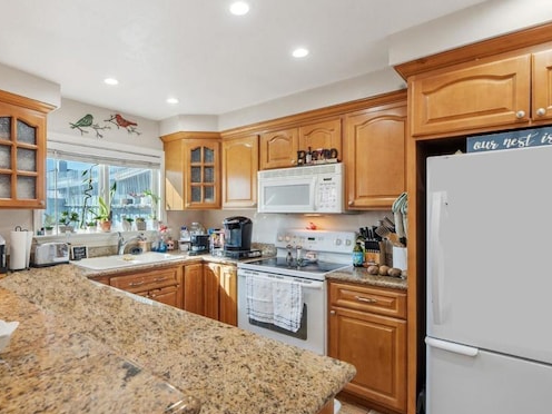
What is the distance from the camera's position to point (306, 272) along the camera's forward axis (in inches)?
99.2

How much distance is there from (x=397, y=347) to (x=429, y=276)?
60 cm

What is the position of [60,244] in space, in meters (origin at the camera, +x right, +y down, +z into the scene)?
(-1.81, 0.31, 2.64)

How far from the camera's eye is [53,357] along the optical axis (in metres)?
0.61

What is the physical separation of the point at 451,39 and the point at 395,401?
7.07 feet

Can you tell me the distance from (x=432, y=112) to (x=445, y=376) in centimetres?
141

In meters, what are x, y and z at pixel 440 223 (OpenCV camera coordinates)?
(0.86, 0.09, 1.76)

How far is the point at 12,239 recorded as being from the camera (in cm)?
234

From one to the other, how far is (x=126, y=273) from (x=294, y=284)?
4.63 feet

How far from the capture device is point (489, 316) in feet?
5.33

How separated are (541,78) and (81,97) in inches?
132

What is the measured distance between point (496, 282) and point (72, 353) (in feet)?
5.75

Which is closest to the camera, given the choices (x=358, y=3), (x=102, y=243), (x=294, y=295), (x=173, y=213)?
(x=358, y=3)

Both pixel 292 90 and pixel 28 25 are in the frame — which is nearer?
pixel 28 25

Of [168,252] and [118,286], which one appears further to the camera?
[168,252]

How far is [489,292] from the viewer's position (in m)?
1.62

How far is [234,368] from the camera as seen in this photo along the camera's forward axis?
0.89 meters

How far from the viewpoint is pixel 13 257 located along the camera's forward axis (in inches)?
91.6

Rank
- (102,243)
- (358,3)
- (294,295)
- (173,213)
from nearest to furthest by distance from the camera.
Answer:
(358,3), (294,295), (102,243), (173,213)

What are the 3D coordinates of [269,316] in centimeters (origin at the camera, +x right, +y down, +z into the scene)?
(-6, 90, 266)

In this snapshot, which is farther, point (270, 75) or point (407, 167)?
point (270, 75)

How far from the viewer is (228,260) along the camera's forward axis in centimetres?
305

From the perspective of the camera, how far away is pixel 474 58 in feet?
5.86
